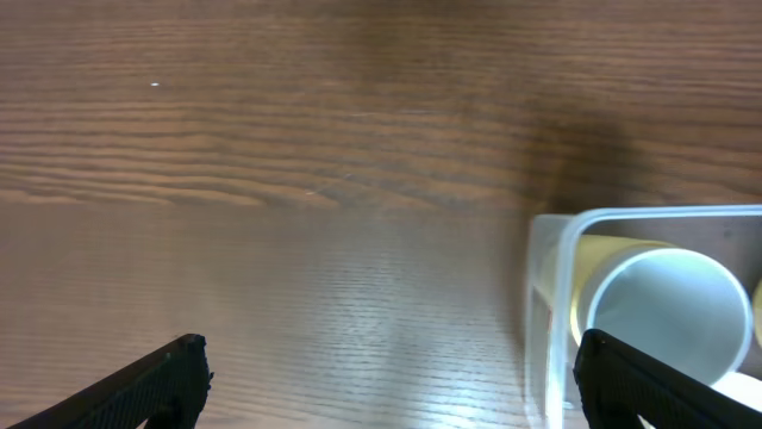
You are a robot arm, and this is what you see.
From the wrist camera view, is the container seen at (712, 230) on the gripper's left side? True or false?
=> false
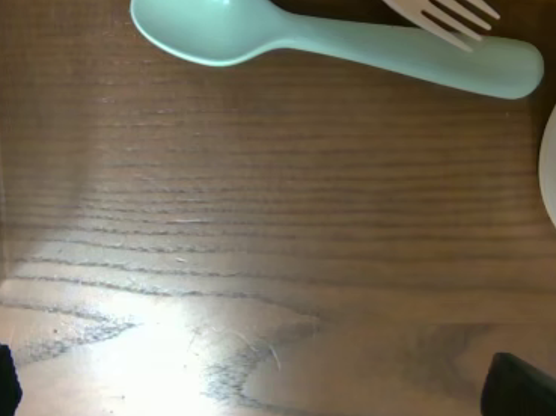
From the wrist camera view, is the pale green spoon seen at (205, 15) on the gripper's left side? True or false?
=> true
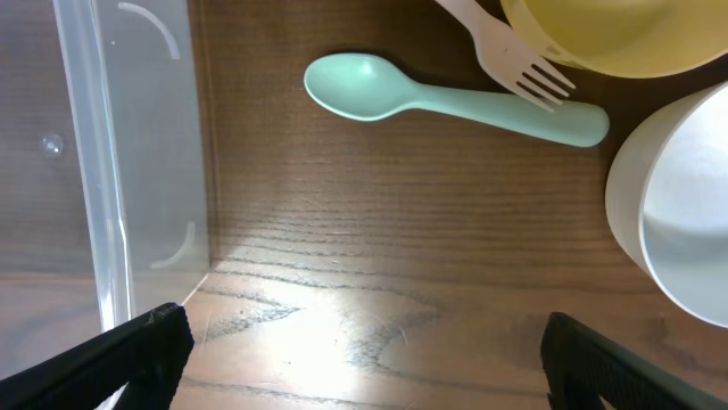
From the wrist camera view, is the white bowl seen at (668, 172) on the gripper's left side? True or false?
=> false
